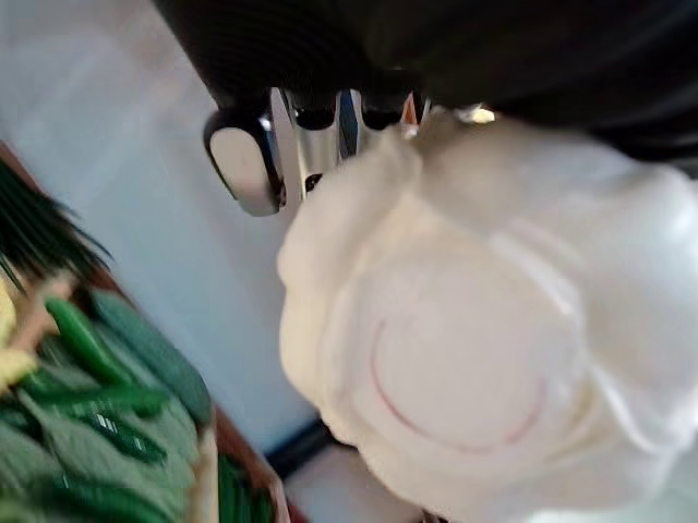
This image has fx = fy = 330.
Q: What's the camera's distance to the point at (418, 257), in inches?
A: ~2.4 inches.
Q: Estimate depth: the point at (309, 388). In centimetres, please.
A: ~7.6 centimetres.
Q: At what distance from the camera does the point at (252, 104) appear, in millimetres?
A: ~78 millimetres.
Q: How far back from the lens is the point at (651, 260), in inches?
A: ~2.2 inches.
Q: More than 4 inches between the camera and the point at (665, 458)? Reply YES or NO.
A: NO.
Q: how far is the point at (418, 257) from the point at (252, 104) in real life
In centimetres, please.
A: ~5.5 centimetres.
